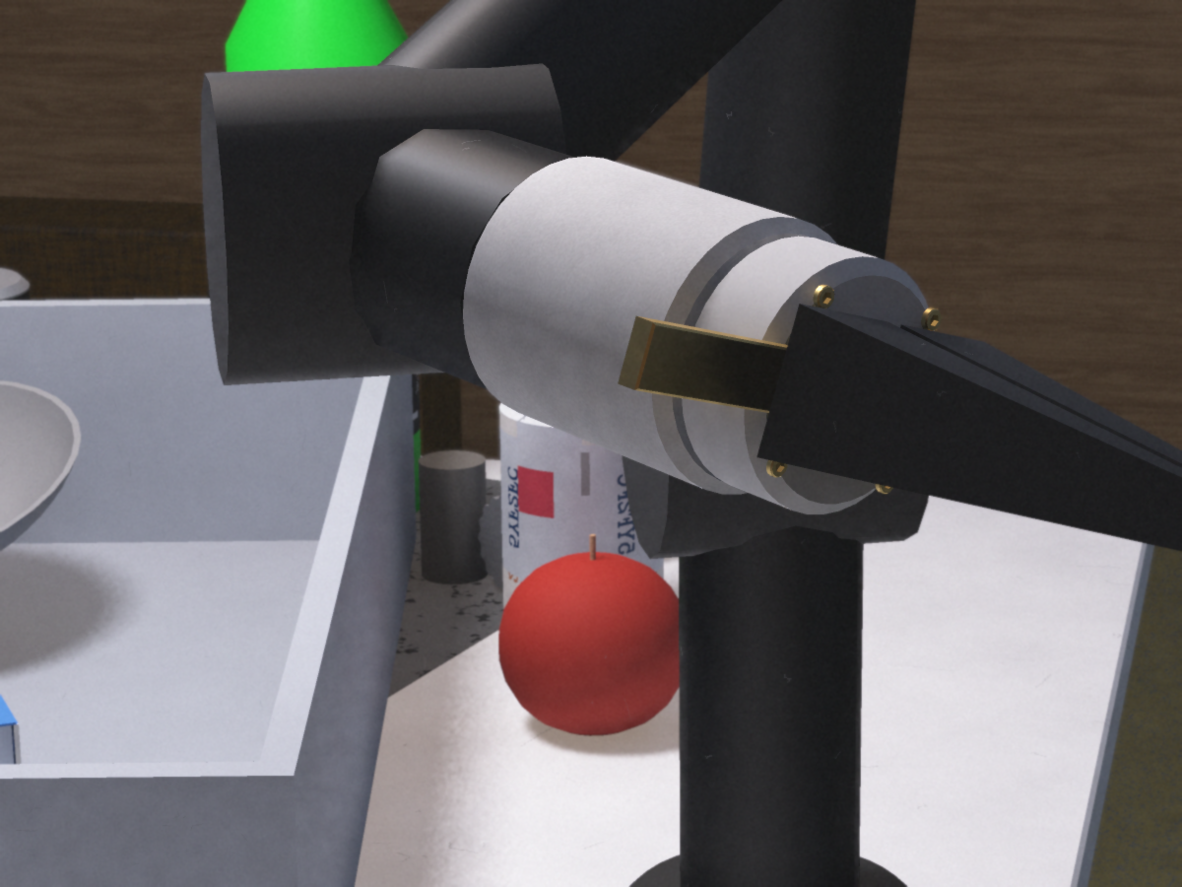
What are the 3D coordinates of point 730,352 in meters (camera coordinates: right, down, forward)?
(0.028, -0.018, 0.633)

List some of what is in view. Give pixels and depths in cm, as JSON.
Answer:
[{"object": "cylinder", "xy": [451, 516], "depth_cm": 146.1}]

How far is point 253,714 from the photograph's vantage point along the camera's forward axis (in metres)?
1.304

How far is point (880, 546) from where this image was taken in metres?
1.518

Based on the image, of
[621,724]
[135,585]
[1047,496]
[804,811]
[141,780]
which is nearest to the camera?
[1047,496]

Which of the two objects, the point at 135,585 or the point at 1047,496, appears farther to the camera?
the point at 135,585

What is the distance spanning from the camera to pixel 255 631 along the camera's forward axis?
140.2cm

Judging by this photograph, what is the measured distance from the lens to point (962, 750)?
1265 millimetres

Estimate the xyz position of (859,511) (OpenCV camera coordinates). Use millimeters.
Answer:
(83, 21, 981)

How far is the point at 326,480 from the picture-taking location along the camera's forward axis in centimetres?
151.9

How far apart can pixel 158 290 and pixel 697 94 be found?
47.62 inches

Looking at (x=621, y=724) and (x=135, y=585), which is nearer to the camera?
(x=621, y=724)

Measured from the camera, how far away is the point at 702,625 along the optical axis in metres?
1.002

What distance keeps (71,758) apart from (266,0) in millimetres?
413

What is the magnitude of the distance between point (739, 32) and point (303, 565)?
0.696 metres

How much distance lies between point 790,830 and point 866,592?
450 mm

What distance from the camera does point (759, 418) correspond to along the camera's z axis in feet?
2.144

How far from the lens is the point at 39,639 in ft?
4.579
